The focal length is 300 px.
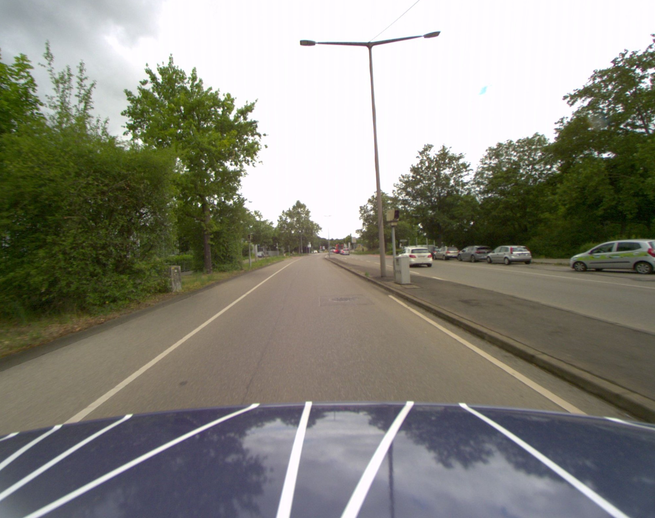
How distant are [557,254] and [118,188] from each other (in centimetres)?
3820

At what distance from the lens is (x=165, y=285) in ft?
32.8

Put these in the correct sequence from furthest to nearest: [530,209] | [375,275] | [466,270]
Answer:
[530,209] > [466,270] > [375,275]

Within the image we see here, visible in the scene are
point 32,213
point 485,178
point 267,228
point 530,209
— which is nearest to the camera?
point 32,213

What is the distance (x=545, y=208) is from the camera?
3469 cm

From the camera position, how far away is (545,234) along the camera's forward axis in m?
34.3

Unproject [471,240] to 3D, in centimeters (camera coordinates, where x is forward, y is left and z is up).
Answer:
(4852, -2230, 297)

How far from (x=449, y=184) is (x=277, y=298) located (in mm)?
35641

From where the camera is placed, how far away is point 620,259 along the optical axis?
49.1 ft

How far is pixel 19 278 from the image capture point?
544 centimetres

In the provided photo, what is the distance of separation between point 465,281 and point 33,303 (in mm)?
15725

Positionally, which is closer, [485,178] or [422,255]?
[422,255]

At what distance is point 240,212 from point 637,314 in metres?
18.8

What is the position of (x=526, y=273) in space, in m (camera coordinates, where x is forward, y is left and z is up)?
(18.04, -11.36, -0.81)

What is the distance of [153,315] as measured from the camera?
7.99 meters

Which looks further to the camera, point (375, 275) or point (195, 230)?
point (195, 230)

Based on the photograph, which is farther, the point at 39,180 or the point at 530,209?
the point at 530,209

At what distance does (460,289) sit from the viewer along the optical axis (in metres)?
11.3

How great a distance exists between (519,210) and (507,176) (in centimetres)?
446

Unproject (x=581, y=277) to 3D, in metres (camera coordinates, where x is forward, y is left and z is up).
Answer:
(15.48, -12.30, -0.89)

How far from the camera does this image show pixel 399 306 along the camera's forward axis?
8.96 m

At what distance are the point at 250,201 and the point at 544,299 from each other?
1753cm

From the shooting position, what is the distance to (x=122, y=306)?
8.14 meters
